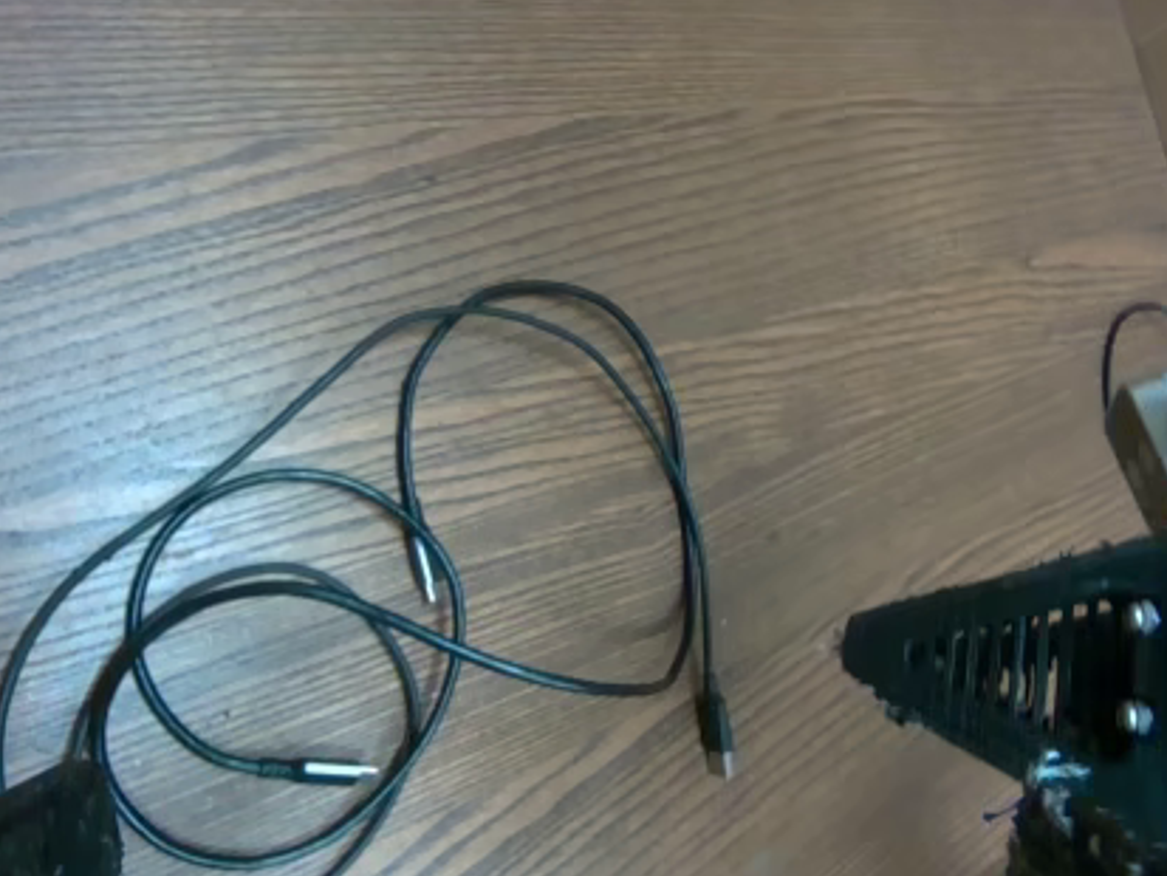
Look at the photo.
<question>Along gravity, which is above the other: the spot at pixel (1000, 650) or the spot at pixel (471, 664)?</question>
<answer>The spot at pixel (1000, 650)</answer>
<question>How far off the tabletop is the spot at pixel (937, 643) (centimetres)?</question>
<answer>21.4cm</answer>
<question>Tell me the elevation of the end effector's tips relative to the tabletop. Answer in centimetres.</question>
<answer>27.4cm</answer>
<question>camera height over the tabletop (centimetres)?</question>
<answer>36.0cm</answer>
